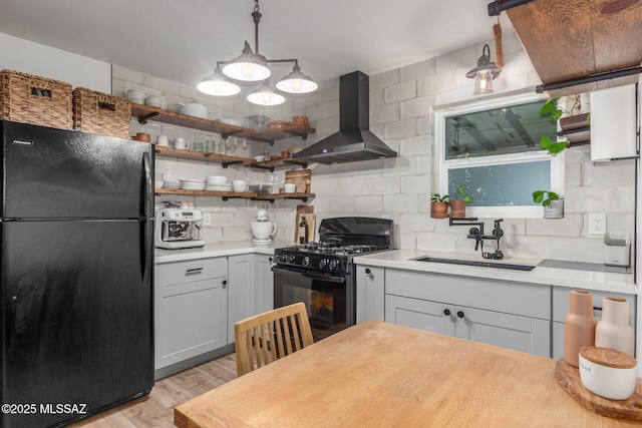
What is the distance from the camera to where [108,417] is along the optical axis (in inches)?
84.7

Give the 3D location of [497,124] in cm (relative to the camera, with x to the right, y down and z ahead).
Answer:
(135, -68, 277)

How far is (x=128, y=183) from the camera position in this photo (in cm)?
220

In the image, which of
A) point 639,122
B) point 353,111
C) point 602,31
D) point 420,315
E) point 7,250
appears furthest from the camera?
point 353,111

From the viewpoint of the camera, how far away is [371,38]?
8.54ft

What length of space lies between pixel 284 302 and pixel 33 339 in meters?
1.54

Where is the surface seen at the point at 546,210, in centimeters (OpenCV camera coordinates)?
(149, -2, 239)

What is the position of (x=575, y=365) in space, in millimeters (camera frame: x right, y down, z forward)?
(657, 391, 934)

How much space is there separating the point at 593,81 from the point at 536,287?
3.52 feet

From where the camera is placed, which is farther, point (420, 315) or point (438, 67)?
point (438, 67)

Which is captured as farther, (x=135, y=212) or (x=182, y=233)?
(x=182, y=233)

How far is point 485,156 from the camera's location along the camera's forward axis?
2.81 m

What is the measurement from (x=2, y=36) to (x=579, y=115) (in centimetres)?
373

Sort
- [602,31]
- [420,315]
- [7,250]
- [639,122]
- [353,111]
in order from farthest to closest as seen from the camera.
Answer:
1. [353,111]
2. [420,315]
3. [7,250]
4. [639,122]
5. [602,31]

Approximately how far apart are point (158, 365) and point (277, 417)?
215 cm

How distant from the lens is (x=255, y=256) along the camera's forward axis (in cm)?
321

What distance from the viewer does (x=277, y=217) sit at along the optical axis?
3.98 meters

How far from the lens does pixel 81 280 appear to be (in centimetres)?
202

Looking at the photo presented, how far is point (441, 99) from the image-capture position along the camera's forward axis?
2867 millimetres

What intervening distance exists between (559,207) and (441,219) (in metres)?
0.78

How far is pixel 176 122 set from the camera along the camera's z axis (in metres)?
3.28

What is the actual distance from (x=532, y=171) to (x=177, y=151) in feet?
9.13

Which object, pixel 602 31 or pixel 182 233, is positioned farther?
pixel 182 233
